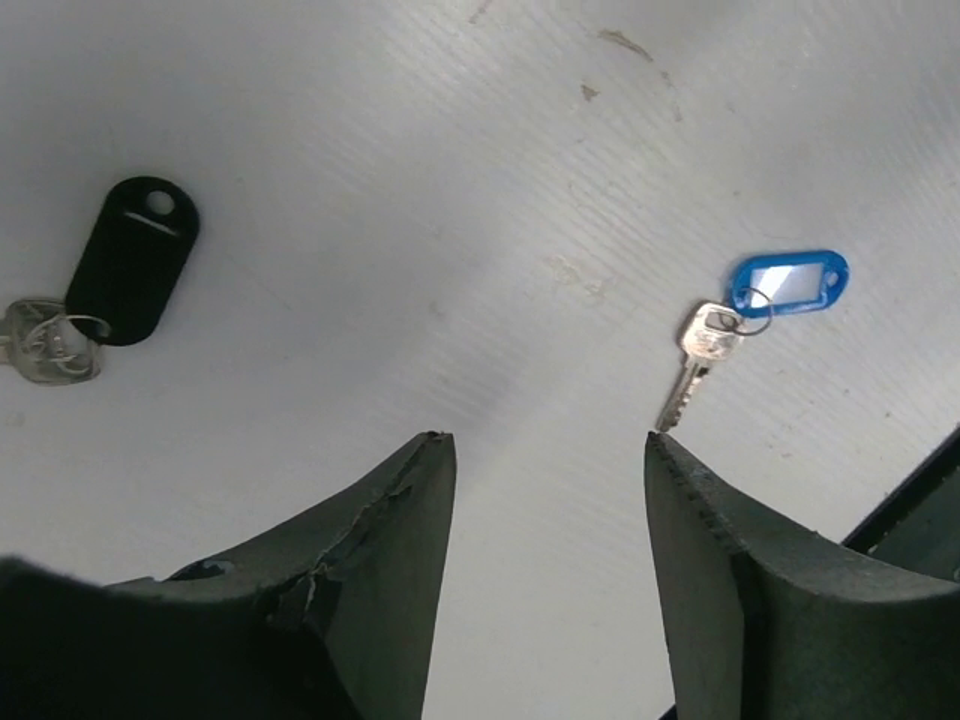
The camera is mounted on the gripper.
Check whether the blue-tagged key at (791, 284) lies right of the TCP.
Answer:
yes
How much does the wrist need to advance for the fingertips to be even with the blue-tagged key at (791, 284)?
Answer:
approximately 9.0cm
